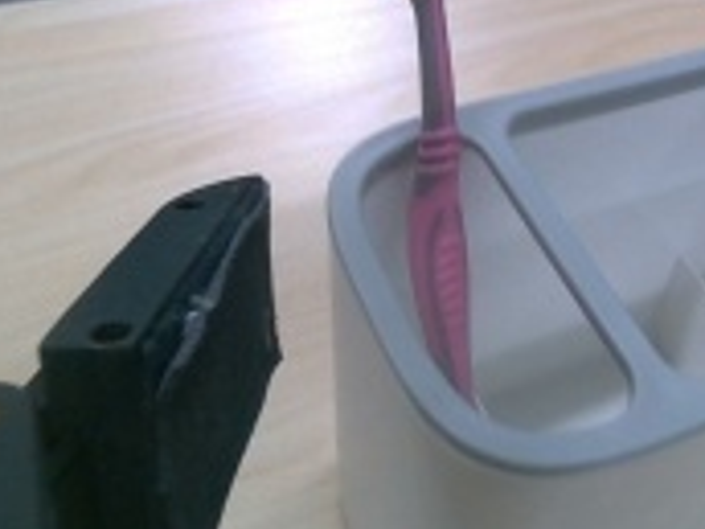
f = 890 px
| range to the surface at [440, 6] | 154 mm |
| the surface at [584, 34] range from camera | 384 mm |
| the surface at [686, 137] distance from viewpoint | 203 mm |
